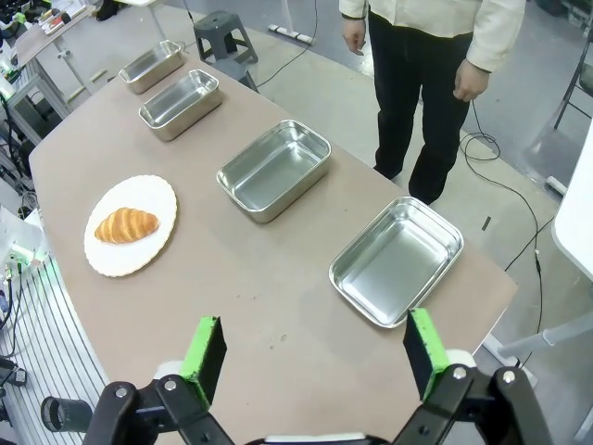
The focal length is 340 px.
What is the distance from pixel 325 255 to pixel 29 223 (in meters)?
0.918

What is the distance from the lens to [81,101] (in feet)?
7.995

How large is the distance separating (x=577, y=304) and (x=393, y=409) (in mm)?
1430

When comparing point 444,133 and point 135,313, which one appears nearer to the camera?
point 135,313

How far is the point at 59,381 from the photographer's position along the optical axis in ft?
2.025

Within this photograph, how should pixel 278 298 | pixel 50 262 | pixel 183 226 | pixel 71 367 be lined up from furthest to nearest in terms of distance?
pixel 50 262 → pixel 71 367 → pixel 183 226 → pixel 278 298

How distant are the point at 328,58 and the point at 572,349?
2.304 meters

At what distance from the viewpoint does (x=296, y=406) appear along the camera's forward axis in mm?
423

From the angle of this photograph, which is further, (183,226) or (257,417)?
(183,226)

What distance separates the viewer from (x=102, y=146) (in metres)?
0.746

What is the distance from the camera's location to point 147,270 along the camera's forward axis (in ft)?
1.830

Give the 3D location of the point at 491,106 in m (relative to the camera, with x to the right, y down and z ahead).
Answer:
(1.229, -0.778, 1.767)

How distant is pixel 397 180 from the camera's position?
1628 mm

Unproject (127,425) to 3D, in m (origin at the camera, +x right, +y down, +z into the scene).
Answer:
(-0.050, 0.058, 0.078)

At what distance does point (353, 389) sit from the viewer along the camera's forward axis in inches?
16.62

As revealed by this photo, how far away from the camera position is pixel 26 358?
65.4cm

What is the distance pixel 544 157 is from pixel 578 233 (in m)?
1.491

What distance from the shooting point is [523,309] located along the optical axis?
4.001 ft

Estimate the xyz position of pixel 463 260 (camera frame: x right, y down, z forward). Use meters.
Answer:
(0.264, 0.049, 0.485)

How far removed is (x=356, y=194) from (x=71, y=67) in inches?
85.21

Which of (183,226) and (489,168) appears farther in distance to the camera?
(489,168)

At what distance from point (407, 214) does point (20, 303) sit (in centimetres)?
104.5

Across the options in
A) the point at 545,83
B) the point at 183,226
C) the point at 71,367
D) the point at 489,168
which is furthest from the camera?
the point at 545,83
